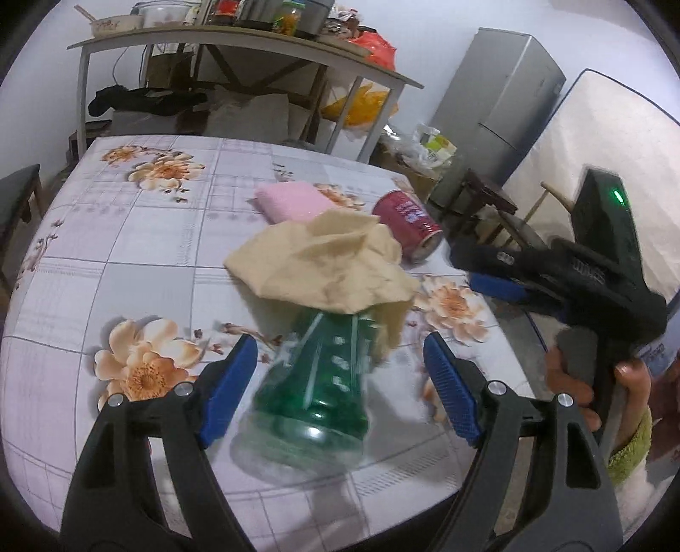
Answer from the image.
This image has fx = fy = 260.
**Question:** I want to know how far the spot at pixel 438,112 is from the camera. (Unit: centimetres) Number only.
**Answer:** 184.2

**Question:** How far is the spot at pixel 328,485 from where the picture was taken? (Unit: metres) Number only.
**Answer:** 0.138

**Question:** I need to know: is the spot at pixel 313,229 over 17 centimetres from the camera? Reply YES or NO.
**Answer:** YES

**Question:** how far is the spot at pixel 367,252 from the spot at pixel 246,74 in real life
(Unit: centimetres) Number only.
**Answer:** 168.9

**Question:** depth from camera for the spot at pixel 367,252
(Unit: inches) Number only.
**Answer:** 8.2

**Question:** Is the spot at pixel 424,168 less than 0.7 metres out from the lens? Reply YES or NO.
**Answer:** NO

